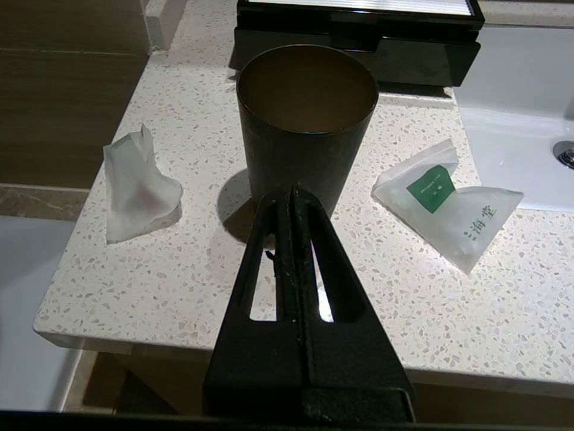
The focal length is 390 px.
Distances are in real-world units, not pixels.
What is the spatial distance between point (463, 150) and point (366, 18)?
0.141 metres

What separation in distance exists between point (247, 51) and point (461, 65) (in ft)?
0.628

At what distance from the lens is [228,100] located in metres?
0.371

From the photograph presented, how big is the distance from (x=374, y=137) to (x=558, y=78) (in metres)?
0.392

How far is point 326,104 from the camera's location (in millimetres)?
246

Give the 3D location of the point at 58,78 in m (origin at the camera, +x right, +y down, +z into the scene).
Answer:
(-0.267, -0.159, 0.431)

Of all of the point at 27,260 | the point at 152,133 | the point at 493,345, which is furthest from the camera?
the point at 27,260

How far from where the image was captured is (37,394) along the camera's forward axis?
40.3 centimetres

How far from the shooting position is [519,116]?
61.1 centimetres

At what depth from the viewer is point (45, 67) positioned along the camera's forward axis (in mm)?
420

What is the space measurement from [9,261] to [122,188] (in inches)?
13.50

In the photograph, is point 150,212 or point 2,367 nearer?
point 150,212

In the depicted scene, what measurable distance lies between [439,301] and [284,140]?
0.157 m

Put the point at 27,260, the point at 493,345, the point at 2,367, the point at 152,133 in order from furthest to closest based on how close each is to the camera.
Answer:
1. the point at 27,260
2. the point at 2,367
3. the point at 152,133
4. the point at 493,345

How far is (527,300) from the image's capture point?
0.886 ft

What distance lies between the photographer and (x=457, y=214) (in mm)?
270

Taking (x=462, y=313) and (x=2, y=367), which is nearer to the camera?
(x=462, y=313)

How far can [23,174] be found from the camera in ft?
1.865

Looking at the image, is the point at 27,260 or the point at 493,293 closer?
the point at 493,293

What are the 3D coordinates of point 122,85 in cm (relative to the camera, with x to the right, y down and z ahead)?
(-19.2, -15.1, 43.8)

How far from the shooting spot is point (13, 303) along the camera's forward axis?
0.469 meters

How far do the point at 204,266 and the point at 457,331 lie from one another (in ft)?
0.562

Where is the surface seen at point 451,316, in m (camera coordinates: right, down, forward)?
(0.106, 0.066, 0.260)
